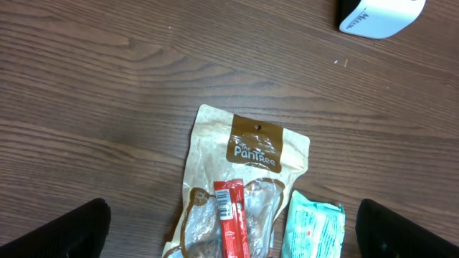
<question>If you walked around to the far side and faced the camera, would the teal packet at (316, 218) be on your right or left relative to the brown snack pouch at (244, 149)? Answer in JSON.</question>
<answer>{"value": "left"}</answer>
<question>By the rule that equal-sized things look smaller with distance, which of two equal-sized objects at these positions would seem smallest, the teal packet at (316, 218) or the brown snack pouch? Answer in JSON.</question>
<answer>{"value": "the brown snack pouch"}</answer>
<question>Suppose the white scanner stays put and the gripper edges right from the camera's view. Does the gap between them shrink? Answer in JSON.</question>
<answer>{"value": "yes"}</answer>
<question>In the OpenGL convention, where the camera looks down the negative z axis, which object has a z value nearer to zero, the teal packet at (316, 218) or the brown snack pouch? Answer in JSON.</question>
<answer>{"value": "the teal packet"}</answer>
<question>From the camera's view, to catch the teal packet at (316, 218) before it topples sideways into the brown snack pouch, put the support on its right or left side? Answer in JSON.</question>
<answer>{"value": "left"}</answer>
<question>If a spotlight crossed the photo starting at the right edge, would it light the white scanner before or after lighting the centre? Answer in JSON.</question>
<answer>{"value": "before"}</answer>
